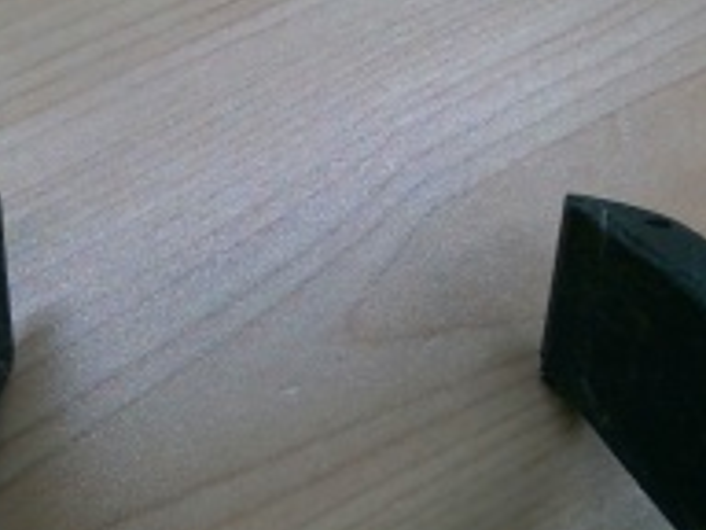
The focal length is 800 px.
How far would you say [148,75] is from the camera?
4.87 inches

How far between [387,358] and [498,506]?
0.86 inches

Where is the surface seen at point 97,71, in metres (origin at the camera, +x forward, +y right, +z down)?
(0.122, -0.041, -0.031)

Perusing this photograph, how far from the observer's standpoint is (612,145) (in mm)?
131

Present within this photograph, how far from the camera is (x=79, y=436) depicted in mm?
99

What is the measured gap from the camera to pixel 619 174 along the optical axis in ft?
0.424

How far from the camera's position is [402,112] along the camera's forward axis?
128 millimetres

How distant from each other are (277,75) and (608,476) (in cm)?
7.3

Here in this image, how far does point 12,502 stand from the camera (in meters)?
0.094

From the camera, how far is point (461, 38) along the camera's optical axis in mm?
136

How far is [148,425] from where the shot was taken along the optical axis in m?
0.101

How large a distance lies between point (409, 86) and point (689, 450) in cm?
7.1

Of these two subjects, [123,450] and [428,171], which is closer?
[123,450]

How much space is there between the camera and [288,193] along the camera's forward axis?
119 mm

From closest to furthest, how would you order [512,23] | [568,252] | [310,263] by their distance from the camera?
[568,252]
[310,263]
[512,23]

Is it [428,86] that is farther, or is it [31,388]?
[428,86]

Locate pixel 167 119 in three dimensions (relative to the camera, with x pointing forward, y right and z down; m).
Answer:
(0.121, -0.029, -0.023)

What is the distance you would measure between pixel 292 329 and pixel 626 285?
4.3cm

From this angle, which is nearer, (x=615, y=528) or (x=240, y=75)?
(x=615, y=528)

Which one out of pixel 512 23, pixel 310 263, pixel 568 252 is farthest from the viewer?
pixel 512 23

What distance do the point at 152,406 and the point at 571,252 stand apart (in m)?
0.054

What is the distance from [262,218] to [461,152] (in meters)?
0.033

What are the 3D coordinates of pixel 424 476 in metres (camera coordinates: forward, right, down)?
(0.105, 0.008, 0.026)
